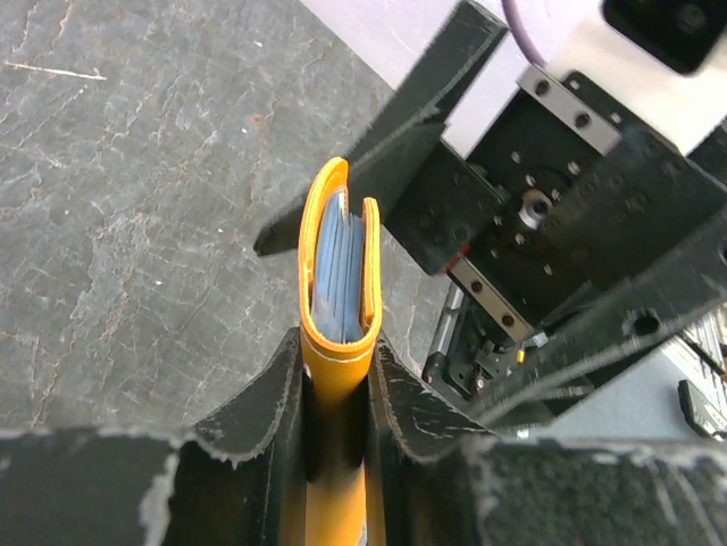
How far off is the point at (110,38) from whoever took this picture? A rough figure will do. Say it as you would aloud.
Forty-one centimetres
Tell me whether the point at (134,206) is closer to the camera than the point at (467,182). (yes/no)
No
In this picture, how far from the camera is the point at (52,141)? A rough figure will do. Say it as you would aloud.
Thirty-four centimetres
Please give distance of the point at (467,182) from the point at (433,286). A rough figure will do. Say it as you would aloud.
Thirty-two centimetres
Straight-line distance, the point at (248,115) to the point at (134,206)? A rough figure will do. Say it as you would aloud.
Seventeen centimetres
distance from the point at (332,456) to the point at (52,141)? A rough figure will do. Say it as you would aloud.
Thirty-four centimetres
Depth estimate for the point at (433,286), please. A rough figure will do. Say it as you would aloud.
Fifty-two centimetres
